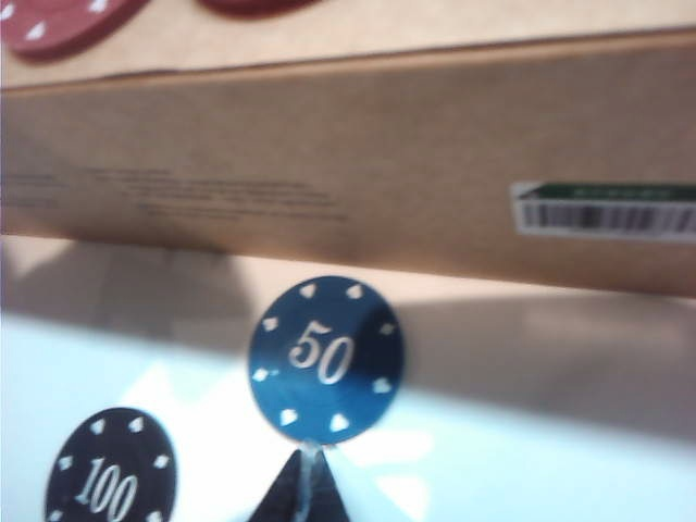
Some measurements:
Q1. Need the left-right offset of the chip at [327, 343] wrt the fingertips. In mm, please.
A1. 2 mm right

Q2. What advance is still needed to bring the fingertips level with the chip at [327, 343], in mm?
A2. 25 mm

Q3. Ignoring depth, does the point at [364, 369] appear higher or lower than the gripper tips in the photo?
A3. higher

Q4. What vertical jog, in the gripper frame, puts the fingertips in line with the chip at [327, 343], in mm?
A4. 6 mm up

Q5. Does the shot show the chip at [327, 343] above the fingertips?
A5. yes

